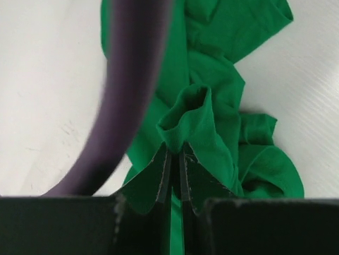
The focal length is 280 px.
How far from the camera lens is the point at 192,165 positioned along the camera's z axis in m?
0.108

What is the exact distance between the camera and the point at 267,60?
0.245 m

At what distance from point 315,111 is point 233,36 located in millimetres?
100

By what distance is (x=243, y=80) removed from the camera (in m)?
0.259

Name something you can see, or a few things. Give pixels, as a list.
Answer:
- green cloth (192, 119)

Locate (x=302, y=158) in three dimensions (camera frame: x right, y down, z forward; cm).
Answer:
(12.3, 2.9, 25.2)

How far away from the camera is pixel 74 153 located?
1.367ft

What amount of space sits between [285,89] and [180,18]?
119 millimetres

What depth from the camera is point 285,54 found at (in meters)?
0.236

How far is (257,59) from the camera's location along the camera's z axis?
0.818ft

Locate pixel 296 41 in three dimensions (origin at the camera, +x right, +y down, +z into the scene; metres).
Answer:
(0.109, -0.074, 0.229)

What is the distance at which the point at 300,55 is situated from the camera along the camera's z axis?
0.230 meters

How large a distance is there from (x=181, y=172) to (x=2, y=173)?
0.556 meters

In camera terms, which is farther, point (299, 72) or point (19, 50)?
point (19, 50)

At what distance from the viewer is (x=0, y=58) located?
45.3 cm

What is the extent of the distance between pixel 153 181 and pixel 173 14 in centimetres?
21.2

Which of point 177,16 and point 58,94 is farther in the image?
point 58,94

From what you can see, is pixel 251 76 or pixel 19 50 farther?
pixel 19 50
